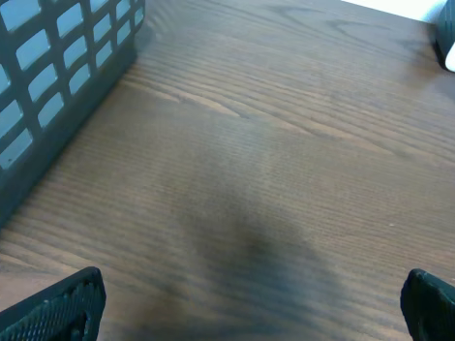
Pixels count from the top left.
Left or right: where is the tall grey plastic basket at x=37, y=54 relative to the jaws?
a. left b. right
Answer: a
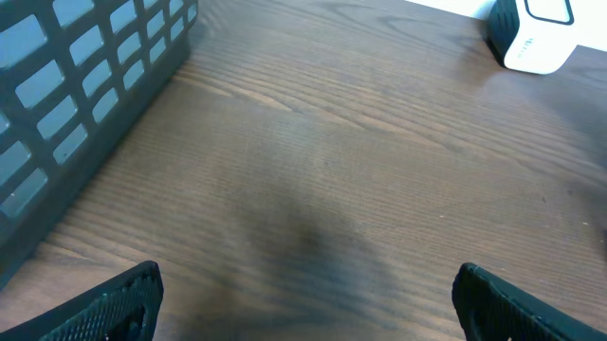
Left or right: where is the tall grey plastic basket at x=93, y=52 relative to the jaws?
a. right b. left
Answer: b
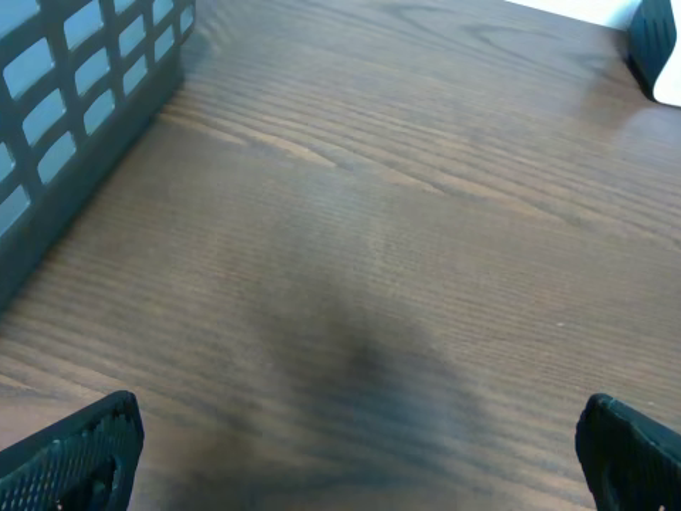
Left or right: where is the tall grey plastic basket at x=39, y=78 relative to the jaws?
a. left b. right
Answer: a
